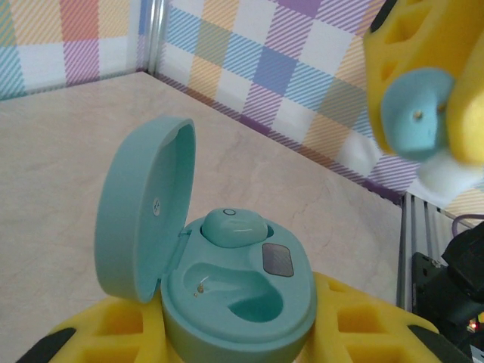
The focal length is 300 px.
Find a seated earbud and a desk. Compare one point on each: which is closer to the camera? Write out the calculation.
Seated earbud: pixel (234, 227), depth ~ 9.2 cm
Desk: pixel (68, 151), depth ~ 45.8 cm
Depths: 9.2 < 45.8
Closer to the camera: seated earbud
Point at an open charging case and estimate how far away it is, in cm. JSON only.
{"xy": [242, 302], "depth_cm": 7.8}
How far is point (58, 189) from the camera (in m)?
0.40
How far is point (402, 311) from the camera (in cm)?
7.0
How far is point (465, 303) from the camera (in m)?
0.37
